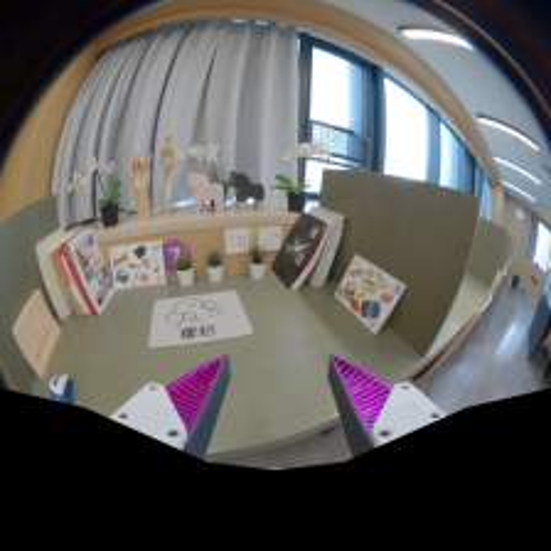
extra camera distance the spot at pixel (412, 163) compared to the spot at pixel (242, 365) (centimetres): 109.5
camera-to-spot at pixel (328, 389) distance (centimetres): 36.0
real distance the spot at pixel (412, 163) to the spot at pixel (367, 257) (centimetres): 169.0
farther of the spot at pixel (264, 431) and the spot at pixel (367, 257): spot at pixel (367, 257)
depth to the spot at pixel (377, 296) (centimetres): 52.9
straight-line distance the spot at pixel (141, 352) to the spot at pixel (242, 365) (centimetres): 24.0
